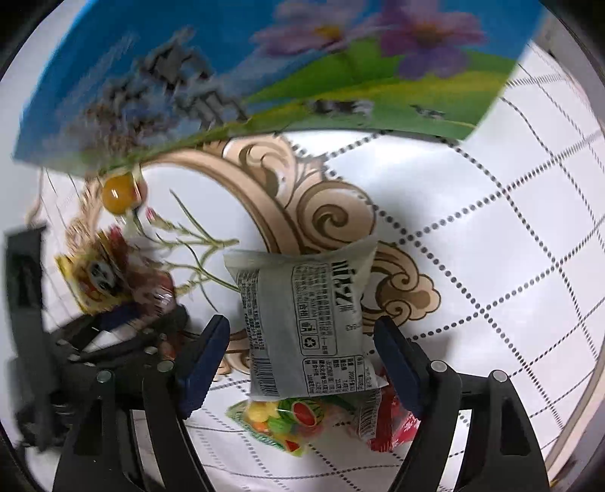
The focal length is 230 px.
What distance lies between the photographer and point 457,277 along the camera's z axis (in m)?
0.10

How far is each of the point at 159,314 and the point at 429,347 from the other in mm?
190

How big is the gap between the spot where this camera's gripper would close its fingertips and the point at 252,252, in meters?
0.05

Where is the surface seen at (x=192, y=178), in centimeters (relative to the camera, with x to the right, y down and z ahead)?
(-7.0, -4.9, 13.2)

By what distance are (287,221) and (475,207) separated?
0.322 feet

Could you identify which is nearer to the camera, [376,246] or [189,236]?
[376,246]

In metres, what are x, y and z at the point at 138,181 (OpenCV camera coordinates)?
(-0.132, -0.060, 0.149)

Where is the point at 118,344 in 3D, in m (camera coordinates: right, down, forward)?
(-0.131, 0.064, 0.121)

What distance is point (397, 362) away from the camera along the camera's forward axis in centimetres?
7.8

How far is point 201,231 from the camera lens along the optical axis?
0.13 m

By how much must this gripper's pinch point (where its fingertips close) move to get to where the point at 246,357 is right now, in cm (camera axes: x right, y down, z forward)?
(-3.7, 3.0, 1.1)

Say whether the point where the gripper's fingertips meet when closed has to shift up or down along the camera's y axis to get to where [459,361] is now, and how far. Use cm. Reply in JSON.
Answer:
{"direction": "down", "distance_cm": 2.2}

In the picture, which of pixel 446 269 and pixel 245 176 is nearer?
pixel 446 269

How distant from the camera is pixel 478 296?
0.09 metres

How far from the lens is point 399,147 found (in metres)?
0.10

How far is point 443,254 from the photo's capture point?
0.323 ft

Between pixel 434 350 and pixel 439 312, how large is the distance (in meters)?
0.02

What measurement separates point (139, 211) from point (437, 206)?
203 mm

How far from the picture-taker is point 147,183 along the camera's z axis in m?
0.15

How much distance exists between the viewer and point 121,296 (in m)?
0.17

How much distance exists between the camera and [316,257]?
4.57 inches

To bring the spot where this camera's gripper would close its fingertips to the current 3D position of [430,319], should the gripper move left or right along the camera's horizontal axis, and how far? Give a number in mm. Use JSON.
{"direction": "right", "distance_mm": 65}

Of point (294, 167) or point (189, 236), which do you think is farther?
point (189, 236)

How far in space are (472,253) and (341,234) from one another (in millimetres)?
68
